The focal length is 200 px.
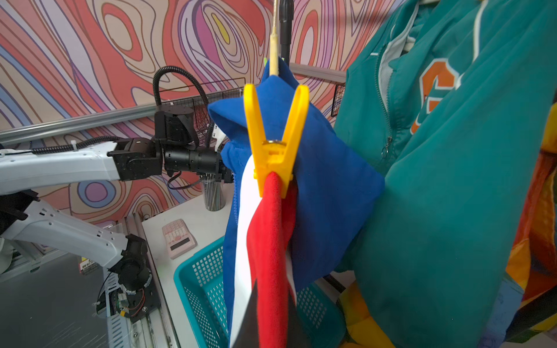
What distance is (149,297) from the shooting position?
1.752 feet

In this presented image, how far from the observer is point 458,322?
0.664 feet

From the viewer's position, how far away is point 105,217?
2.399ft

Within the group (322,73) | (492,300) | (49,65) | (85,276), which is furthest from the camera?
(322,73)

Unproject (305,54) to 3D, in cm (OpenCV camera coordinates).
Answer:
(14.7, -45.6, 79.7)

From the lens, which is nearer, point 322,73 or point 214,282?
point 214,282

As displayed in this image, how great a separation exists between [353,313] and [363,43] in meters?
0.703

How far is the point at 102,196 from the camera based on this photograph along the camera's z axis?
697mm

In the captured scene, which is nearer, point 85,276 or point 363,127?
point 363,127

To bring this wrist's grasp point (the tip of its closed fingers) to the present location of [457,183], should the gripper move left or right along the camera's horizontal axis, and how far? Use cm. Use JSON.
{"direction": "right", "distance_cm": 17.1}

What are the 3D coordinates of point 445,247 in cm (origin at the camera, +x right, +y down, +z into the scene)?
(17.5, 6.8, 19.3)

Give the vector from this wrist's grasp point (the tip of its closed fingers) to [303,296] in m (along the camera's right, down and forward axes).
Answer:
(0.086, 0.244, 0.405)

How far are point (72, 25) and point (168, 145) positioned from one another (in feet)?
1.405

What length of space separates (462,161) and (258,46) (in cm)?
84.7

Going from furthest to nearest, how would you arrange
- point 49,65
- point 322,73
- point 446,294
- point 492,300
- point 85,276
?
point 322,73, point 85,276, point 49,65, point 446,294, point 492,300

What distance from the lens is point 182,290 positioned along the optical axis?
0.457 m

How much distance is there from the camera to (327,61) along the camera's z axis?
73.7 centimetres

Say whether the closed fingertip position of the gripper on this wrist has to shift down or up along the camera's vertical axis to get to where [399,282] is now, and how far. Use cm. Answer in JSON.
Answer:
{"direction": "down", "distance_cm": 7.2}

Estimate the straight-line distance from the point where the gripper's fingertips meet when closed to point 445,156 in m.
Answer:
0.193

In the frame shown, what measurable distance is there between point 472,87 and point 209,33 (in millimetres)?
765

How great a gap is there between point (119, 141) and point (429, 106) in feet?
1.678

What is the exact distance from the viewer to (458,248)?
0.186 meters

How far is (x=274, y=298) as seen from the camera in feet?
0.210

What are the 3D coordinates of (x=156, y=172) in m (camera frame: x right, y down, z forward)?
(-0.226, -0.002, 0.392)

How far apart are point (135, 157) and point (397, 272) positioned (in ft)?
1.469

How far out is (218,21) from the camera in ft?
2.279

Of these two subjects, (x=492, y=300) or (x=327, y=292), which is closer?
(x=492, y=300)
